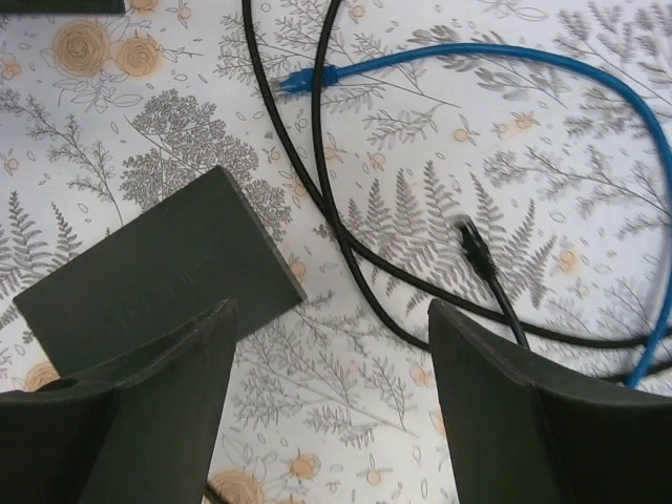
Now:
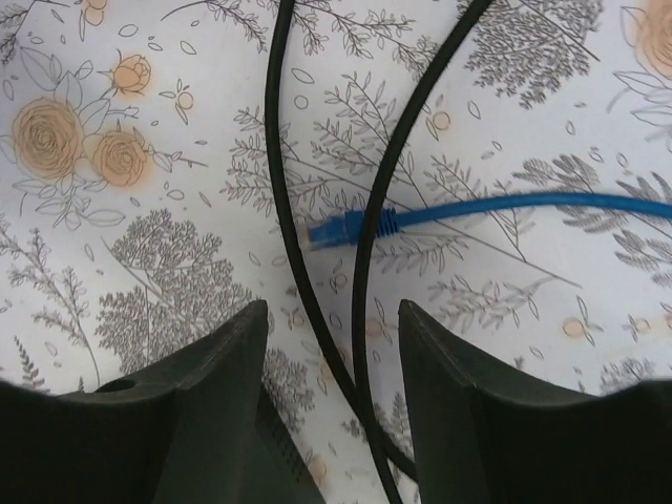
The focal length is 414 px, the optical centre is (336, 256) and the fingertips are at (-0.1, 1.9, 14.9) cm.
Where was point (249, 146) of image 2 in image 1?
[232, 39]
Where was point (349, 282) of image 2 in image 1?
[309, 122]
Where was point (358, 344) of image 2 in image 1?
[321, 164]
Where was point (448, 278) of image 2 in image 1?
[375, 112]
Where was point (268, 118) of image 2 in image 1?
[244, 16]
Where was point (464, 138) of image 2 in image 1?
[373, 20]
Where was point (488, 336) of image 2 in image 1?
[407, 148]
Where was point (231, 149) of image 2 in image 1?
[219, 42]
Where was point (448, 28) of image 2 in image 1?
out of view
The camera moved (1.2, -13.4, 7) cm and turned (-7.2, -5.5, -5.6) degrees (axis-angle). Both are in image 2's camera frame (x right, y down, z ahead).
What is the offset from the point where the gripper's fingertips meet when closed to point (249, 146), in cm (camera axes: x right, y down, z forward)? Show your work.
Match in image 1: (232, 39)
Lens distortion: small
Corrected for the turn = (232, 39) rotated by (7.2, 5.5, 5.6) degrees = (292, -36)
Shift in y = -36 - 146 = -182 px
Pixels from centre = -36 - 256 = -292 px
Depth = (focal length · move down - pixels from centre · move ahead) / shift = (414 · (-13.4) - (-292) · 7) / (-182) = (-5547.6 - (-2044)) / (-182) = -3503.6 / (-182) = 19.3 cm
Right of the camera = (x - centre x) · depth / focal length = (249 - 336) · 19.3 / 414 = -4.1 cm
Down from the camera = (y - centre y) · depth / focal length = (146 - 256) · 19.3 / 414 = -5.1 cm
Offset = (right, down, depth) - fingertips = (-4.1, -5.1, 19.3) - (-0.1, 1.9, 14.9) = (-4.0, -7.0, 4.4) cm
If I closed now, would that point be between the fingertips? no
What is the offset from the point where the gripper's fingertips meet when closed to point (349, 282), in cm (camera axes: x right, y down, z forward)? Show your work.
Match in image 1: (309, 122)
Lens distortion: small
Corrected for the turn = (309, 122) rotated by (7.2, 5.5, 5.6) degrees = (365, 62)
Shift in y = 62 - 282 = -220 px
Pixels from centre = 62 - 256 = -194 px
Depth = (focal length · move down - pixels from centre · move ahead) / shift = (414 · (-13.4) - (-194) · 7) / (-220) = (-5547.6 - (-1358)) / (-220) = -4189.6 / (-220) = 19.0 cm
Right of the camera = (x - centre x) · depth / focal length = (349 - 336) · 19.0 / 414 = 0.6 cm
Down from the camera = (y - centre y) · depth / focal length = (282 - 256) · 19.0 / 414 = 1.2 cm
Offset = (right, down, depth) - fingertips = (0.6, 1.2, 19.0) - (-0.1, 1.9, 14.9) = (0.7, -0.7, 4.1) cm
If I closed now, would that point be between the fingertips? no
